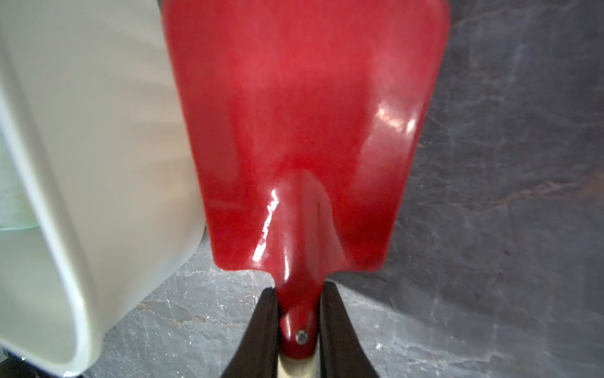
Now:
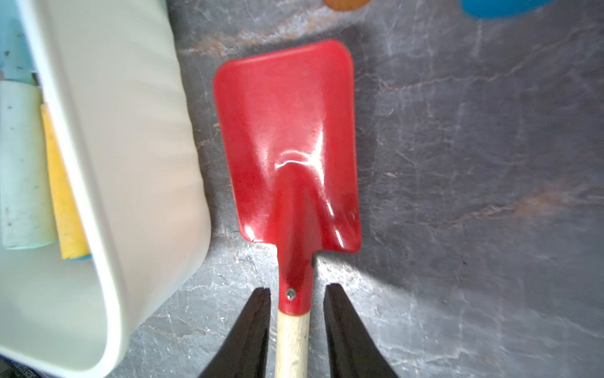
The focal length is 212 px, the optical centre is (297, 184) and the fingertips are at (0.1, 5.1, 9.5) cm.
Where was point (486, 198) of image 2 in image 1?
[543, 173]
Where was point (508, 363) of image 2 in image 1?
[552, 371]
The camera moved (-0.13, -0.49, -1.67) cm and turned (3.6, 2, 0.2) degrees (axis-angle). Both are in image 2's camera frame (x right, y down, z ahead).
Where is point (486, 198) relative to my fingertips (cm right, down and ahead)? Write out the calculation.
In image 1: (543, 173)
Lens distortion: small
With the camera's turn undone = (543, 173) rotated by (-3.6, -2, -0.2) degrees = (526, 186)
Parallax in x = 526 - 486 = 40 px
Pixels from centre = 526 - 297 = 229 px
Depth = (focal length · move right - pixels from centre · move ahead) / parallax = (212 · (-0.13) - 229 · (-1.67)) / 40 = (-27.56 - (-382.43)) / 40 = 354.87 / 40 = 8.9 cm
Right of the camera = (x - centre x) · depth / focal length = (486 - 297) · 8.9 / 212 = 7.9 cm
Down from the camera = (y - centre y) · depth / focal length = (198 - 184) · 8.9 / 212 = 0.6 cm
Offset = (right, down, depth) - fingertips = (7.9, 0.6, 8.9) - (0.1, 5.1, 9.5) = (7.8, -4.5, -0.6) cm
Between the fingers? no
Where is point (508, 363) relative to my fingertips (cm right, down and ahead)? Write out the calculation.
In image 1: (552, 371)
Lens distortion: small
With the camera's turn undone = (552, 371) rotated by (-3.6, -2, -0.2) degrees = (549, 387)
Parallax in x = 549 - 508 = 41 px
Pixels from centre = 549 - 297 = 252 px
Depth = (focal length · move right - pixels from centre · move ahead) / parallax = (212 · (-0.13) - 252 · (-1.67)) / 41 = (-27.56 - (-420.84)) / 41 = 393.28 / 41 = 9.6 cm
Right of the camera ≈ 9.6 cm
Down from the camera ≈ 7.5 cm
Offset = (right, down, depth) - fingertips = (9.6, 7.5, 9.6) - (0.1, 5.1, 9.5) = (9.5, 2.4, 0.1) cm
Between the fingers? no
